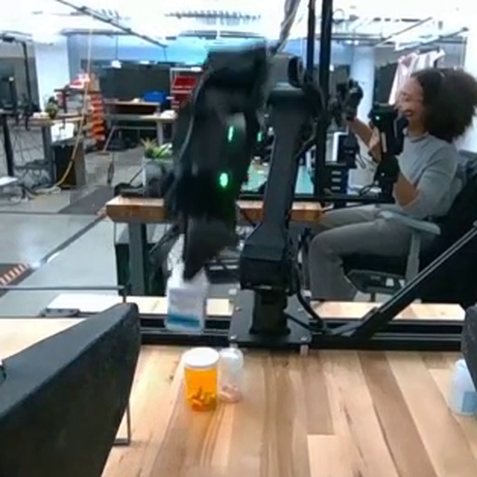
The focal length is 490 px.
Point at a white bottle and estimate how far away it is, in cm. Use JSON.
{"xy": [231, 359], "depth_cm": 66.2}
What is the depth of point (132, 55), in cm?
511.5
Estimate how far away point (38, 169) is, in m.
5.51
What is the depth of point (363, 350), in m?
0.81
